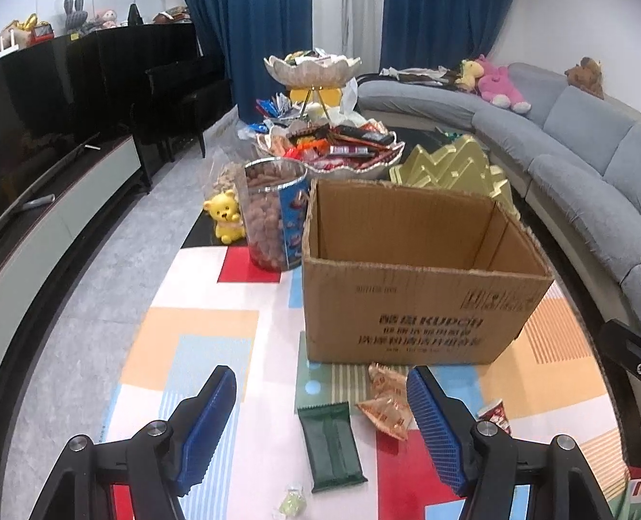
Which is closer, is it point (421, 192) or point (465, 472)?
point (465, 472)

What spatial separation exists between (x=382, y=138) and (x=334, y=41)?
2.10 m

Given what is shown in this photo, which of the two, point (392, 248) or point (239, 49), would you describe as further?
point (239, 49)

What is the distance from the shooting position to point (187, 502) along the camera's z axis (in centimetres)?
19.5

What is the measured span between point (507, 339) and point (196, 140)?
2497mm

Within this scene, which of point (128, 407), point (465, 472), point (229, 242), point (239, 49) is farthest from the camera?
point (239, 49)

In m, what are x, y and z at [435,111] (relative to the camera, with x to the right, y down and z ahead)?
(0.721, -0.965, 1.613)

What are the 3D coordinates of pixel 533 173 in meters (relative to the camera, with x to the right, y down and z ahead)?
(0.940, -0.418, 1.030)

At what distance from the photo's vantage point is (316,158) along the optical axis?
49.4 cm

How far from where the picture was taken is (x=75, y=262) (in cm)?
102.0

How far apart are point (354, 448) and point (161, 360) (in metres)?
0.26

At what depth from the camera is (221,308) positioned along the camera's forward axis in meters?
0.38

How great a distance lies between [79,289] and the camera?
976 mm

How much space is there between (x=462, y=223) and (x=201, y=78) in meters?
2.18

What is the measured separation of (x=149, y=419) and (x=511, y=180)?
168.5 cm

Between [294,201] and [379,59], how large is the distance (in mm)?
2470

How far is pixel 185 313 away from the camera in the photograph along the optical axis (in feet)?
1.24

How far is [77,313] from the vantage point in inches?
34.54

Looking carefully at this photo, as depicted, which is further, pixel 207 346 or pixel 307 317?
pixel 207 346

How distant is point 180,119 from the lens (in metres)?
1.65

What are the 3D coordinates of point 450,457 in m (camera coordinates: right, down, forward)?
(0.037, 0.055, 0.064)

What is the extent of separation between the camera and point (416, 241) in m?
0.37

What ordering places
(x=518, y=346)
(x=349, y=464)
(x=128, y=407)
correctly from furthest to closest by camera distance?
(x=518, y=346) > (x=128, y=407) > (x=349, y=464)
